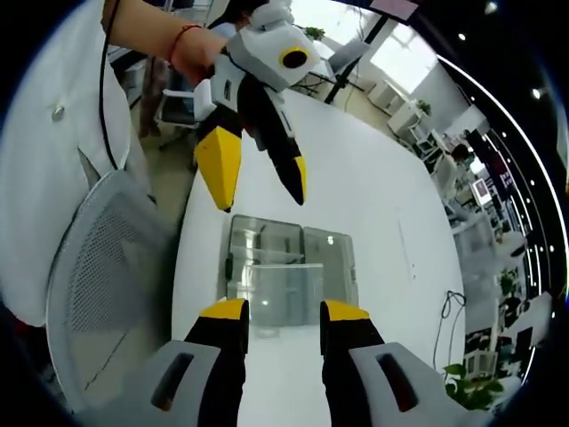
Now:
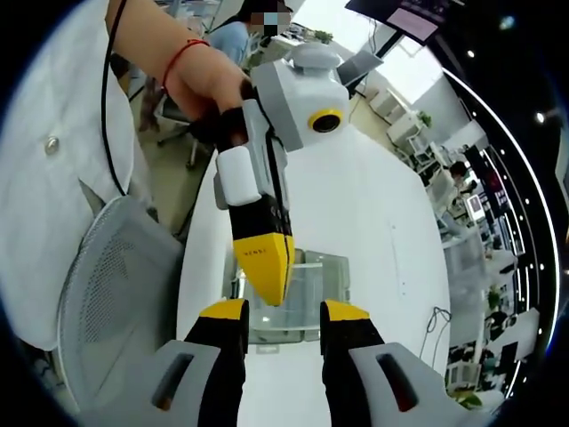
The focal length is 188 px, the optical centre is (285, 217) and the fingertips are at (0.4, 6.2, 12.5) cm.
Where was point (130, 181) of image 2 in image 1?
[126, 163]
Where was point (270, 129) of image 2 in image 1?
[249, 75]
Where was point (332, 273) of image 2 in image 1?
[335, 251]
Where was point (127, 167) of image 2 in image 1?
[123, 149]
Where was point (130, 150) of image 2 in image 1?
[126, 134]
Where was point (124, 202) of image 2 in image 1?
[119, 175]
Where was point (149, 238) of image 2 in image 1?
[144, 216]
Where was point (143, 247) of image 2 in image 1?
[138, 224]
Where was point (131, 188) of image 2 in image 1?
[127, 169]
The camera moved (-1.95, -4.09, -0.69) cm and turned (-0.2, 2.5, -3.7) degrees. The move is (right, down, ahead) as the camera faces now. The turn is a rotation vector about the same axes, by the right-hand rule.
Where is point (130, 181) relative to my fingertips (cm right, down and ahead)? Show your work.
Match in image 1: (126, 163)
Lens distortion: too large to triangulate
Estimated depth ≈ 18.9 cm
Right of the camera ≈ -21.2 cm
Down from the camera ≈ -4.9 cm
Offset = (right, down, depth) - fingertips = (-21.2, -4.9, 18.9) - (0.4, 6.2, 12.5) = (-21.6, -11.1, 6.4) cm
Between the fingers? no
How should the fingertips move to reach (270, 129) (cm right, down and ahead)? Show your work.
Match in image 1: (249, 75)
Lens distortion: too large to triangulate
Estimated depth ≈ 13.5 cm
Right of the camera ≈ -1.1 cm
Down from the camera ≈ -6.8 cm
Offset = (right, down, depth) - fingertips = (-1.1, -6.8, 13.5) - (0.4, 6.2, 12.5) = (-1.5, -13.0, 1.0) cm
Between the fingers? no
